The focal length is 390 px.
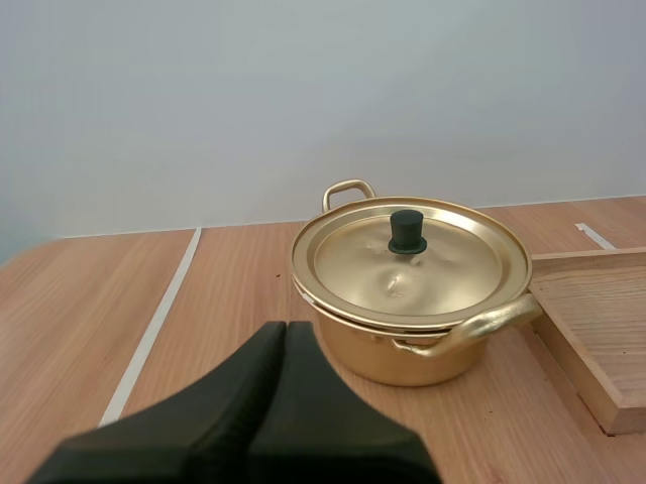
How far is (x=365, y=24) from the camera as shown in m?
0.386

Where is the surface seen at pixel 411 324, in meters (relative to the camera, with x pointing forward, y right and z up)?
(0.218, 0.045, -0.046)

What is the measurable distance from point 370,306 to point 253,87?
284 millimetres

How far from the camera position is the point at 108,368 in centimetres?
30.2

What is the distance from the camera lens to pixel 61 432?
25.7cm

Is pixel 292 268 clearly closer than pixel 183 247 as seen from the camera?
Yes

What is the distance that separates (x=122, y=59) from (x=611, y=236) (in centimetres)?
54.4

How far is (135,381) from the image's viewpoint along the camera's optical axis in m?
0.290

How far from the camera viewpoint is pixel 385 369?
0.257 meters

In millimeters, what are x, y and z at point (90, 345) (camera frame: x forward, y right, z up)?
(326, -201, -88)

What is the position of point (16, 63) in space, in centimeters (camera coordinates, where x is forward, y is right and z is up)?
(39.1, -31.4, 17.9)

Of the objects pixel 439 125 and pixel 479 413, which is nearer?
pixel 479 413

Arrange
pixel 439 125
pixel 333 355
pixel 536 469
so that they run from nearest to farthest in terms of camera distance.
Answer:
pixel 536 469 < pixel 333 355 < pixel 439 125

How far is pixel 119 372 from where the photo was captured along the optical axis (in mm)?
299

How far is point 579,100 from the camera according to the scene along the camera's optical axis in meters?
0.434

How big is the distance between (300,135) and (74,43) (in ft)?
0.786

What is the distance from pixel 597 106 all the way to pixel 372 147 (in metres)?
0.256

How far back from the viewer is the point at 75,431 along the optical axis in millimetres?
257

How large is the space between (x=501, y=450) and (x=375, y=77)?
0.353 meters

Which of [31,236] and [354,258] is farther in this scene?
[31,236]

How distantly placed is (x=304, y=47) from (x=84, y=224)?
34.4cm

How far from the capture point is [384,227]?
321 mm

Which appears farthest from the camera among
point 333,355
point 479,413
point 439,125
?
point 439,125
